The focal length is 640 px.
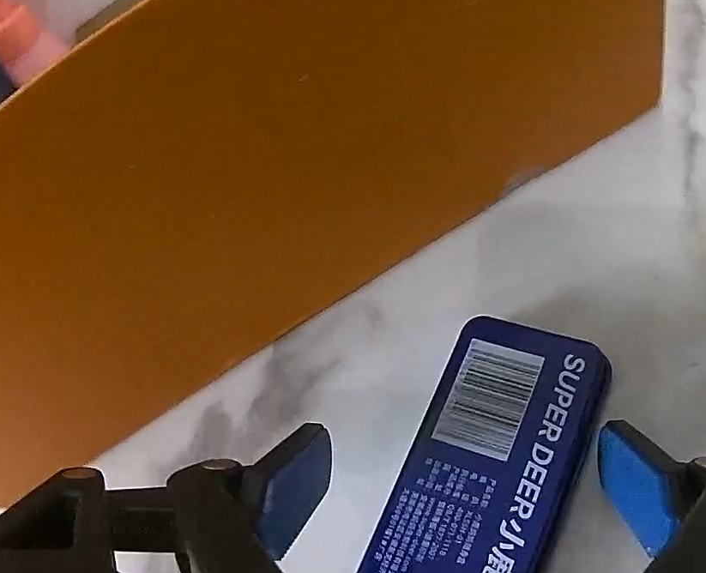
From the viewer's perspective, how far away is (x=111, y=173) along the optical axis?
136 mm

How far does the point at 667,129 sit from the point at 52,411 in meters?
0.221

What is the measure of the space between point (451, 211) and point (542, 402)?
7.0 centimetres

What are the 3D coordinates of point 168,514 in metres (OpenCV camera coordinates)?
(-0.030, 0.035, 0.093)

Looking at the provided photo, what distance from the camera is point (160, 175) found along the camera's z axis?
0.142 meters

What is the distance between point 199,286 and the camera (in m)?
0.172

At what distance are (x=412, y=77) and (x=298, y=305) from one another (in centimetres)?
7.8

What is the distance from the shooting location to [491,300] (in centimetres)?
18.6

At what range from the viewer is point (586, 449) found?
153 mm

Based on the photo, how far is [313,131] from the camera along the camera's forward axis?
0.152m

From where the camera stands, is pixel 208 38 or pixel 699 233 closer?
pixel 208 38

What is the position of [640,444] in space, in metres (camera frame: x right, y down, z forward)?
(0.056, 0.032, 0.114)

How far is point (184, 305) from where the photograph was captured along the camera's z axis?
0.174m

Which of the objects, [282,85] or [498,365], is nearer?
[282,85]

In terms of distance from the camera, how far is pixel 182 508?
9.0 cm

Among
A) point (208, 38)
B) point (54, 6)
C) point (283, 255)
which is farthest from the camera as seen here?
point (54, 6)

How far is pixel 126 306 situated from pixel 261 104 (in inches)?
2.58

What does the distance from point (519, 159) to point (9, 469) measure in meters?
0.196

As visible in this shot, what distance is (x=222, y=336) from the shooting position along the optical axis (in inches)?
7.47

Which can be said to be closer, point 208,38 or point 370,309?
point 208,38

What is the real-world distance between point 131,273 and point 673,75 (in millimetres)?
196

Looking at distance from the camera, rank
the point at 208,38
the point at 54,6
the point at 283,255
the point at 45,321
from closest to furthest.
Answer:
the point at 208,38, the point at 45,321, the point at 283,255, the point at 54,6

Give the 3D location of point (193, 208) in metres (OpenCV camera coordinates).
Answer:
(-0.039, -0.019, 0.153)
